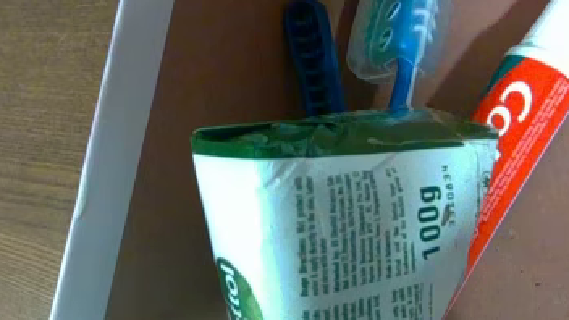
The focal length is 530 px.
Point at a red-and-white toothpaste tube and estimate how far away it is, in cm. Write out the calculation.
Position in the image: (534, 91)
Edges: (481, 102), (548, 143)
Size in the image = √((548 − 481)² + (143 − 102)²) = 79 px
True size ≈ 2.0 cm
Distance from the camera = focal length × true size / size in the image = 530 × 2.0 / 79 = 13.4 cm
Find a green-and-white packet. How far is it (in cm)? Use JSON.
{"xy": [343, 193], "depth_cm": 6.6}
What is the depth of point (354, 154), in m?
0.066
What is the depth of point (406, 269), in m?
0.071
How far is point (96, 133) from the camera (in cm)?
10.1
